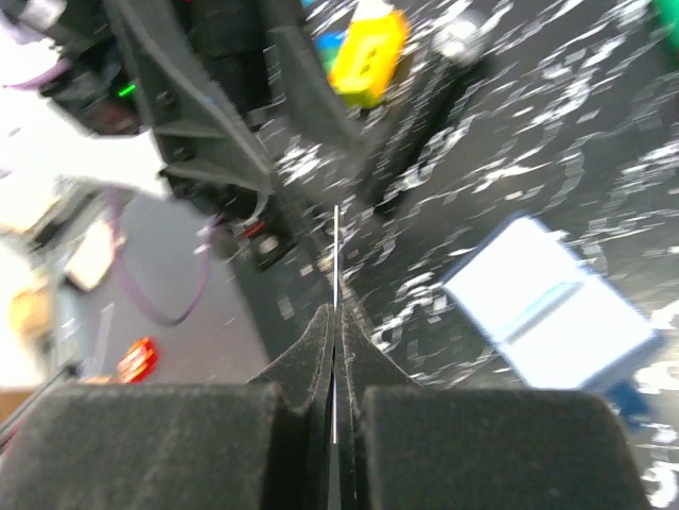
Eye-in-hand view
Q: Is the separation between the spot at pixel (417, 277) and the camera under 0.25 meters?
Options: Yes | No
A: No
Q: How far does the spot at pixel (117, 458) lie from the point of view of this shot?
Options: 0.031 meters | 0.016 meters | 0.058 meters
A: 0.031 meters
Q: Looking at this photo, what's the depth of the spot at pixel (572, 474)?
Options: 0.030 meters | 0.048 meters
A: 0.030 meters
